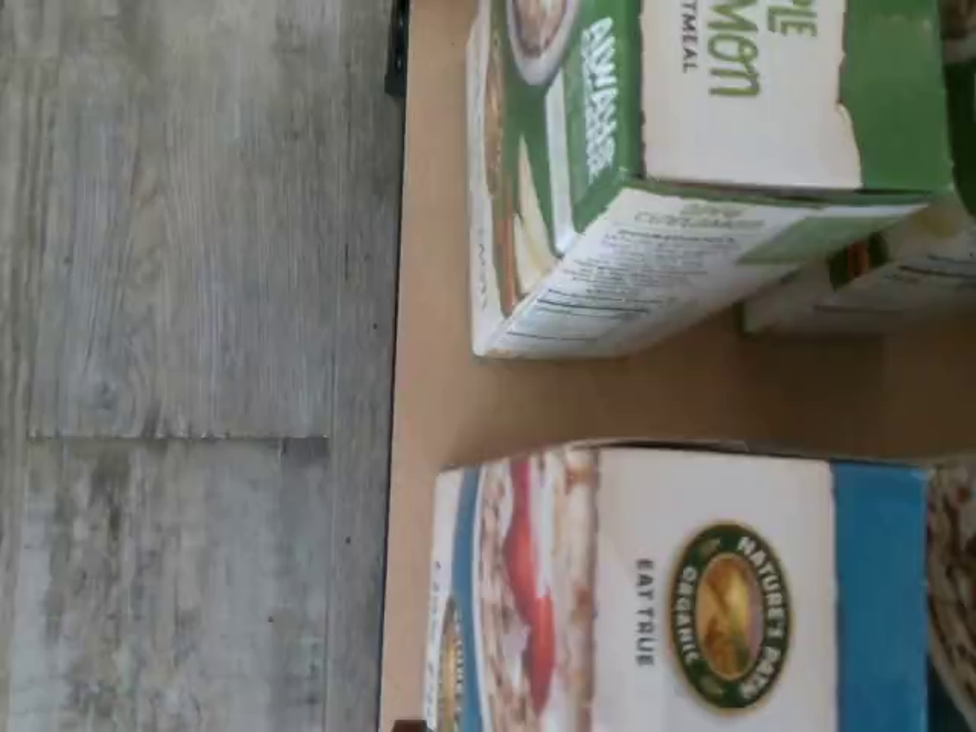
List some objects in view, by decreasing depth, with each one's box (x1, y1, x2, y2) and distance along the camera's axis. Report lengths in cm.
green oatmeal box: [467, 0, 952, 358], 16.2 cm
blue oatmeal box: [425, 444, 927, 732], 15.0 cm

